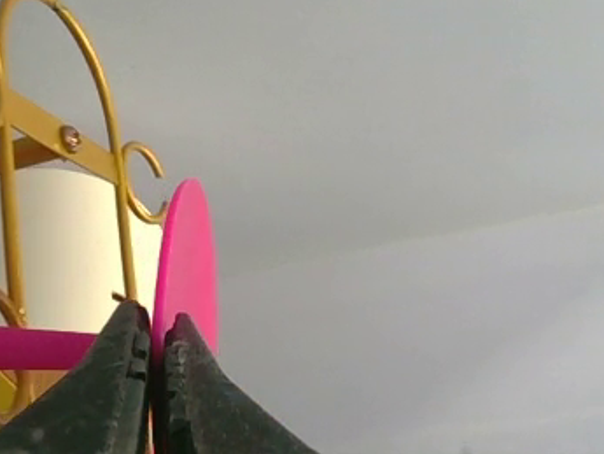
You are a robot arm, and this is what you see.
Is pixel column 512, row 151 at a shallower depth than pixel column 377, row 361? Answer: Yep
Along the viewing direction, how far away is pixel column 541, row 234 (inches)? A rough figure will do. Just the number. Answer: 40
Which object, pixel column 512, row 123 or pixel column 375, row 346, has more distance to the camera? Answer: pixel column 375, row 346
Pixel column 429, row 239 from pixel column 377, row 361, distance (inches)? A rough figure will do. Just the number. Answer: 7
